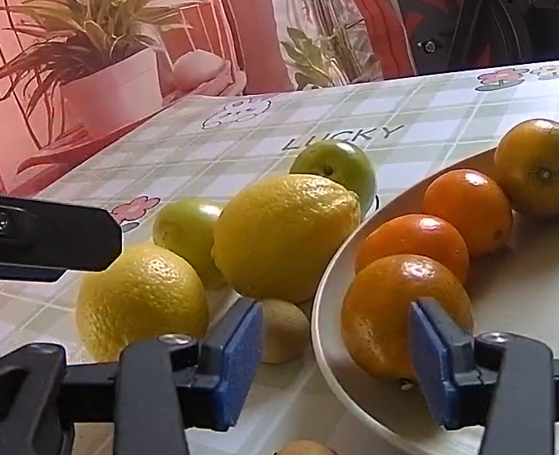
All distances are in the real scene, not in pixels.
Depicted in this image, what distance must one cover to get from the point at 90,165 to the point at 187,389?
0.528m

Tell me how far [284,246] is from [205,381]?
0.501ft

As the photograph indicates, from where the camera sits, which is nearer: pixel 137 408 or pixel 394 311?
pixel 137 408

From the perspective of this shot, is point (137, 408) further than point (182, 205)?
No

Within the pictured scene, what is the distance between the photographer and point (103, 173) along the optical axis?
53.5 cm

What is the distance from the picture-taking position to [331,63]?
1.092 metres

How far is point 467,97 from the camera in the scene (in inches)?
16.55

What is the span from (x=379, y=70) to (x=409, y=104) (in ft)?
2.637

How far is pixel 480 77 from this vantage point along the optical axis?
1.484 feet

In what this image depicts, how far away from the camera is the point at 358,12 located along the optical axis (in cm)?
115.2

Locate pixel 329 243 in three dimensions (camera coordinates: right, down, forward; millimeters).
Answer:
(20, 7, 244)

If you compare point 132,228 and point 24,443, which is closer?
point 24,443

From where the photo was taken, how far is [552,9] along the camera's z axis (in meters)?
0.848

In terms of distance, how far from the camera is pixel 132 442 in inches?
2.71

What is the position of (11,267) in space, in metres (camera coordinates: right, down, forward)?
(-0.069, 0.012, 0.148)

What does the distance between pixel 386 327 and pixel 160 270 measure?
0.102m

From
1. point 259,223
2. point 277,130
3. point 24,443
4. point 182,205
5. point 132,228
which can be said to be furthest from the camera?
point 277,130

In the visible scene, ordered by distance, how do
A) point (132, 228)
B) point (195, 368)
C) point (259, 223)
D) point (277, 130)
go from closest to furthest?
1. point (195, 368)
2. point (259, 223)
3. point (132, 228)
4. point (277, 130)

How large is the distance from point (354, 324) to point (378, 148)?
21.4 cm

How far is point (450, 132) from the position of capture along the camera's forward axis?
1.227 ft

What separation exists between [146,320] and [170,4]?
654 mm

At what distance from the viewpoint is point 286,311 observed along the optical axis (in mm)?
235

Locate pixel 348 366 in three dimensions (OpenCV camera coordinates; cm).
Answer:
(2.1, 4.5, 19.2)
